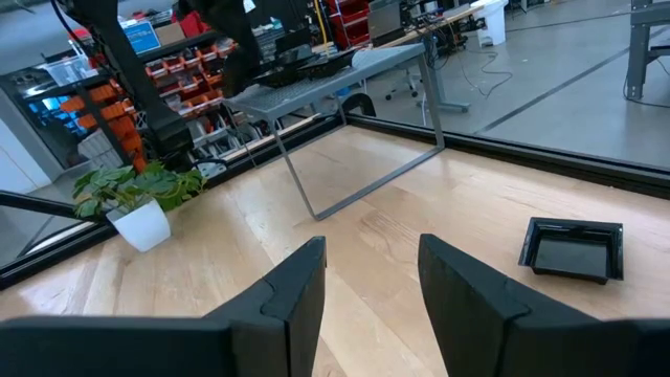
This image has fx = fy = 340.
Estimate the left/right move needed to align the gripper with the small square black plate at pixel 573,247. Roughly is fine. Right 177 mm.
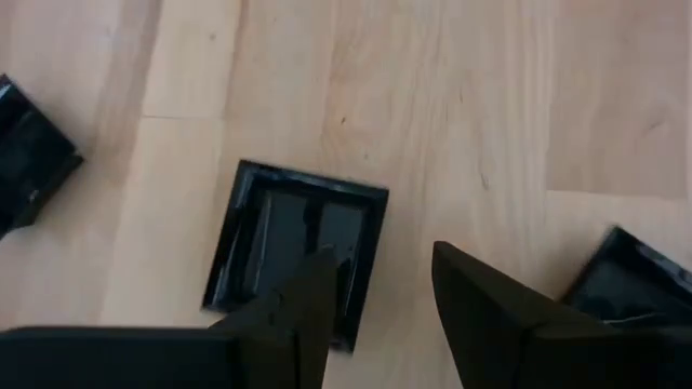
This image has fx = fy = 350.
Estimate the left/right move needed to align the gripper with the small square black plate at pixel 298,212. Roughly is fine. Left 31 mm.
